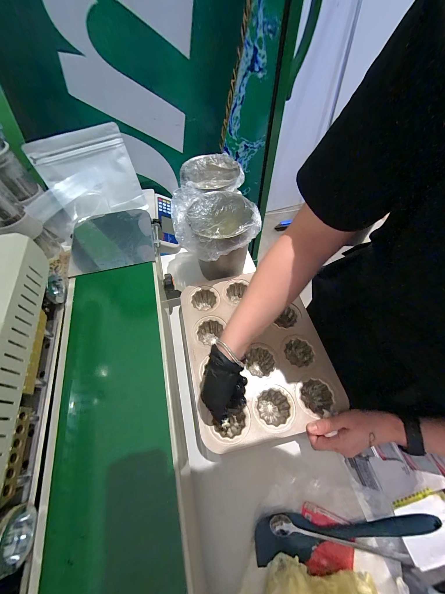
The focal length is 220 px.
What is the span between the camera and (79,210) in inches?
21.74

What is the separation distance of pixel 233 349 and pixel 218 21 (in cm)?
72.7

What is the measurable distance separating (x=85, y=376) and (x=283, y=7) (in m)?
1.11

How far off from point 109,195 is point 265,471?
2.235 ft

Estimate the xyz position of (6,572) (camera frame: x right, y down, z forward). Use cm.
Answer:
(-19.6, 25.0, 20.0)

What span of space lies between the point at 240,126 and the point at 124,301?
79.8 centimetres

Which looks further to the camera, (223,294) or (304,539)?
(223,294)

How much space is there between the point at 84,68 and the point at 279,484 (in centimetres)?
86.3

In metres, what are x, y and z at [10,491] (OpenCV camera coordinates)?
(-0.214, 0.196, 0.223)

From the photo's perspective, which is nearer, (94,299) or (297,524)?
(297,524)

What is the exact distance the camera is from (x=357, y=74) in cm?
130.4

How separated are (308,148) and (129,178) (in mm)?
1584

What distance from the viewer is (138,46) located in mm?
465

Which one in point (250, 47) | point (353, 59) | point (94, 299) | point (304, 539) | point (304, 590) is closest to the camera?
point (304, 590)

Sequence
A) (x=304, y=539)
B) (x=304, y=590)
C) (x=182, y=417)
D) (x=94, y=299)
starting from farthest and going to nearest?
1. (x=94, y=299)
2. (x=182, y=417)
3. (x=304, y=539)
4. (x=304, y=590)

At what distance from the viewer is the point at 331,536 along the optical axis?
0.32m

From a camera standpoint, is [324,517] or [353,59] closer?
[324,517]

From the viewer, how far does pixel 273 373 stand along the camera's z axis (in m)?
0.40

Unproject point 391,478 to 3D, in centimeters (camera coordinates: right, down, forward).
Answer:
(64.7, 69.2, 84.3)

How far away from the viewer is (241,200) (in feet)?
1.49

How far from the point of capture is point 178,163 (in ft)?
2.18

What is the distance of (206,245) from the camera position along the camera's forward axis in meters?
0.42

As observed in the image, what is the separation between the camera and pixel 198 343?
0.43 metres
